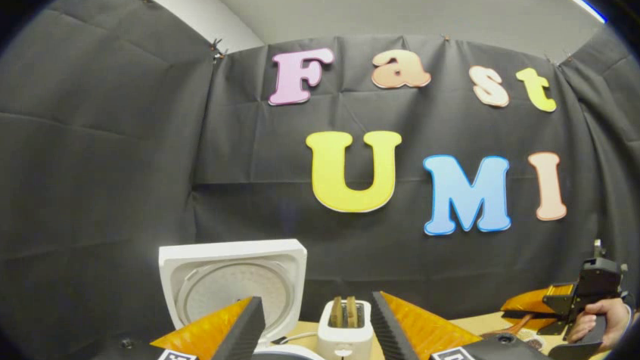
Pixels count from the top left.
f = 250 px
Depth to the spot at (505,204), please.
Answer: Around 0.718 metres.
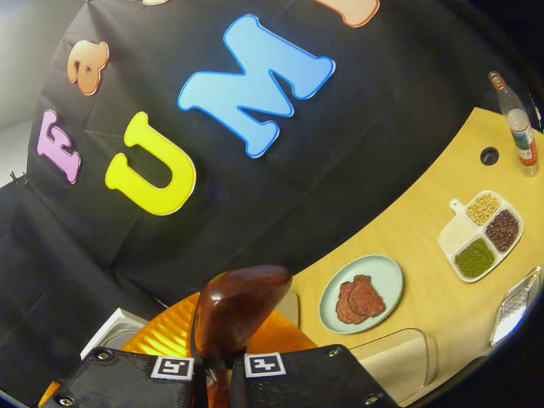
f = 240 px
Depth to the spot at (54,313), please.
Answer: Around 0.646 metres.
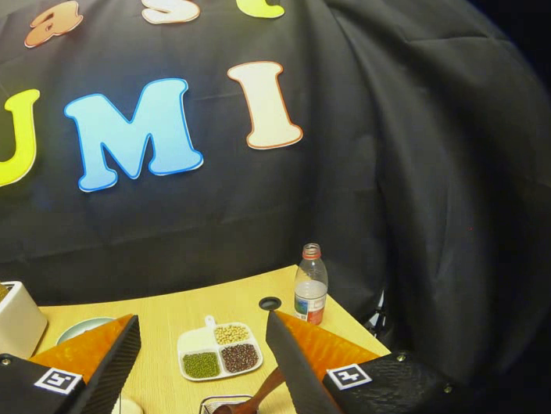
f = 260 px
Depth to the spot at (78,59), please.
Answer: Around 0.413 metres.
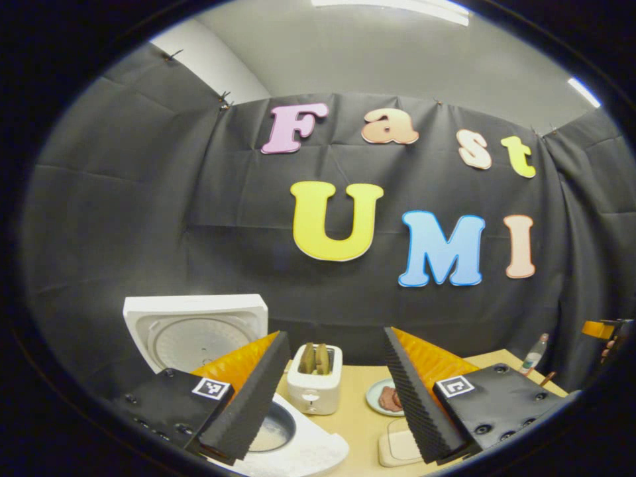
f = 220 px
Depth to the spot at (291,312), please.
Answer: Around 0.784 metres.
